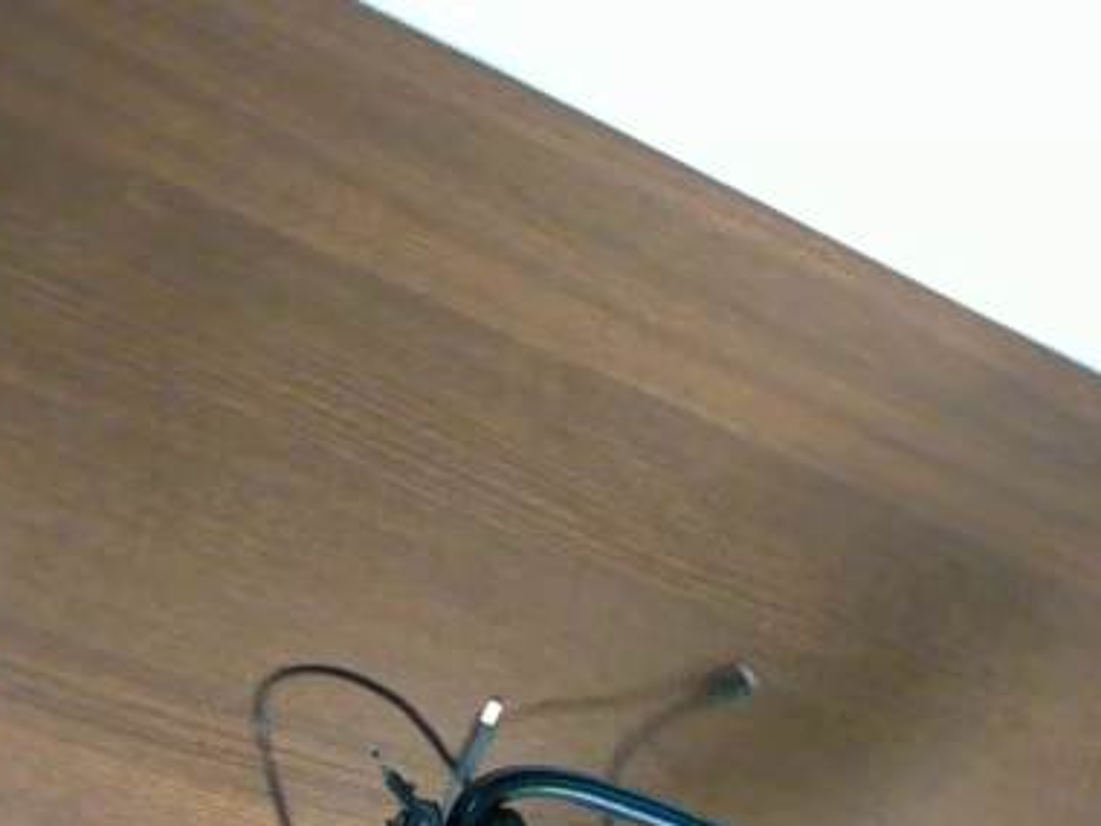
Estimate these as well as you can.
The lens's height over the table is 48.4 cm.
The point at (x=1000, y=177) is 10.5 cm above the table.
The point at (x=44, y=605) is 0.0 cm above the table.
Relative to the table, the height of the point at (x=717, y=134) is 3.4 cm.
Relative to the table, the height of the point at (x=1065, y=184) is 12.0 cm.
